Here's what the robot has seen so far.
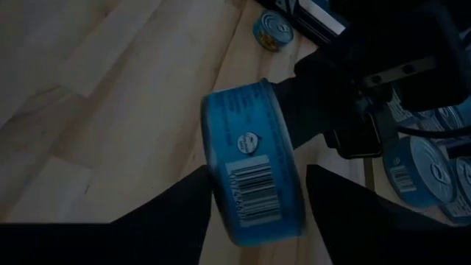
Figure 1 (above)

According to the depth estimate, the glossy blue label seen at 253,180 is 3.7 in from the camera.
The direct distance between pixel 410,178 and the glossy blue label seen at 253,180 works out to 9.7 in.
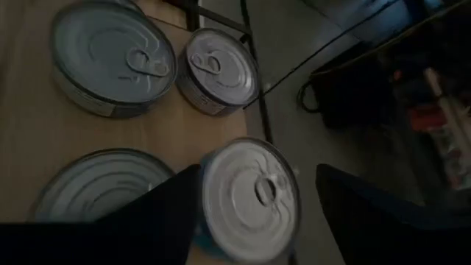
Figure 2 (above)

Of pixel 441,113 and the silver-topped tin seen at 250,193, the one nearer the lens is the silver-topped tin seen at 250,193.
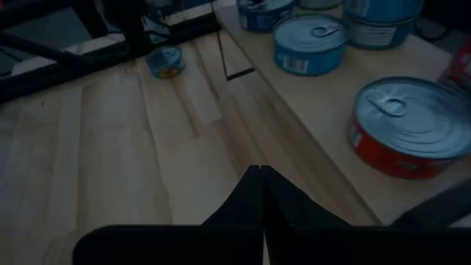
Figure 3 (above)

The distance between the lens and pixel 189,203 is 14.0 in.
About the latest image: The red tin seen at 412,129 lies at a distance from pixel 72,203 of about 18.1 in.
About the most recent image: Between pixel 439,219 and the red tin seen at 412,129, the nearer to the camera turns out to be pixel 439,219.
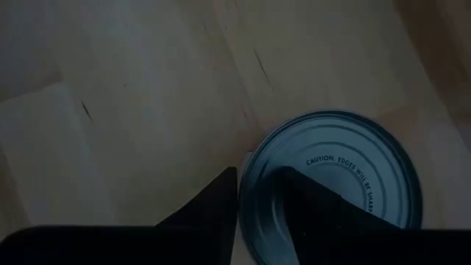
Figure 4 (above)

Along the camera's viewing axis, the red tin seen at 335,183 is 4.1 in out.
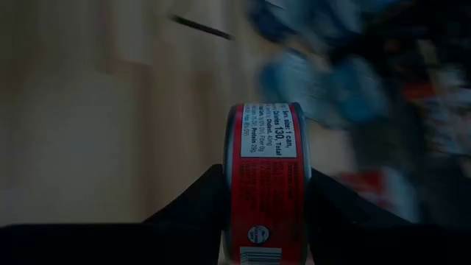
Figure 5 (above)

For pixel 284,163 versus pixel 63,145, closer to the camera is pixel 284,163.
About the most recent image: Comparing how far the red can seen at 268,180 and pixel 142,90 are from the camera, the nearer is the red can seen at 268,180.
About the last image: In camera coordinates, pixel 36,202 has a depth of 9.3 in.
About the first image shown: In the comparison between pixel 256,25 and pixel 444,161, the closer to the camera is pixel 444,161.
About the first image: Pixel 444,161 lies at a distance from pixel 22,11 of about 22.0 in.
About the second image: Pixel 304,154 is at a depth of 72.8 in.
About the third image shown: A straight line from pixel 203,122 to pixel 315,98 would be 9.7 in long.
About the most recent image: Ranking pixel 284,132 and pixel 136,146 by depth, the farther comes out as pixel 136,146.
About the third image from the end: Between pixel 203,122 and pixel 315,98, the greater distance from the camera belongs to pixel 203,122.
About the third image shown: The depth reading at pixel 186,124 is 18.0 in.
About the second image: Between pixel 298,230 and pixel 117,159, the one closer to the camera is pixel 117,159.
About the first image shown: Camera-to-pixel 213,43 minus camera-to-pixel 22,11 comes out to 5.6 in.
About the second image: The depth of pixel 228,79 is 9.0 in.
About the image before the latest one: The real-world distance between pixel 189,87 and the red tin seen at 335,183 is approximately 3.5 in.
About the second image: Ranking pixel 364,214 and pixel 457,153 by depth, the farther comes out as pixel 457,153.
